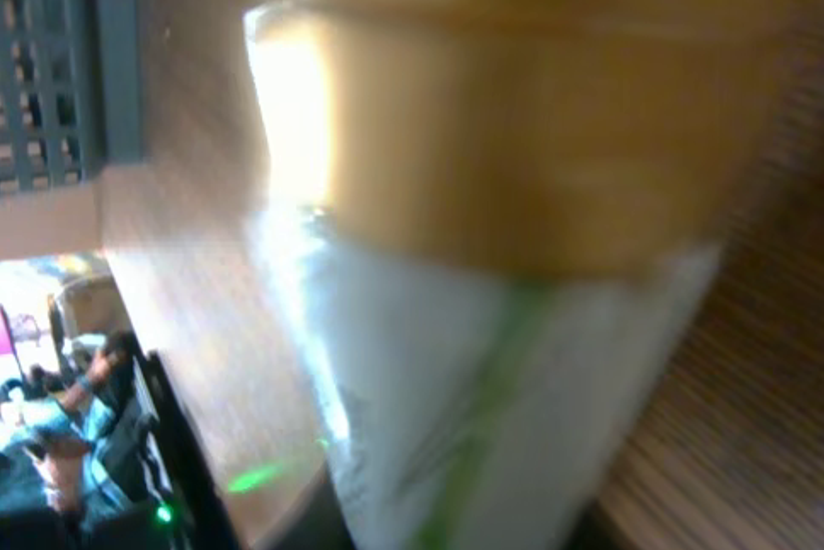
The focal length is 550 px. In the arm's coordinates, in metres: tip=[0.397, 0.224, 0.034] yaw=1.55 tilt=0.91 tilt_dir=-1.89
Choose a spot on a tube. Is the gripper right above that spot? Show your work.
Tube: at (463, 383)
Spot straight below the gripper: (578, 385)
Offset right in the picture ≈ -0.024 m
Offset up in the picture ≈ -0.004 m
Picture right, in the arm's axes = (cos(yaw), sin(yaw)) = (cos(1.55), sin(1.55)) = (0.021, 1.000)
Picture up, in the arm's axes = (-sin(yaw), cos(yaw)) = (-1.000, 0.021)
Move = offset right × picture right + offset up × picture up = -0.024 × (0.021, 1.000) + (-0.004) × (-1.000, 0.021) = (0.003, -0.024) m
Goal = tip + move = (0.397, 0.224) + (0.003, -0.024) = (0.400, 0.200) m
Distance to move = √(0.003² + (-0.024)²) = 0.024 m
Lined up (within 0.02 m)? 0.024 ≥ 0.02, so no
